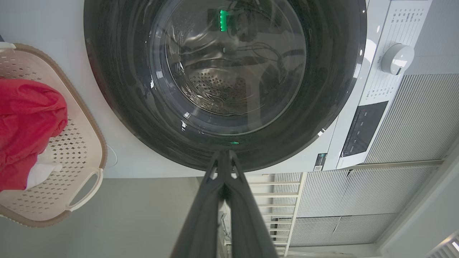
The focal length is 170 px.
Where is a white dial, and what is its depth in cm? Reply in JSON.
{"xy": [399, 56], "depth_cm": 31.6}
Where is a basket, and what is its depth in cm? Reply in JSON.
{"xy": [37, 207], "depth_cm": 33.4}
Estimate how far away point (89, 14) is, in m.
0.27
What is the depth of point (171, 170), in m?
0.54
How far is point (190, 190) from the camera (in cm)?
157.3
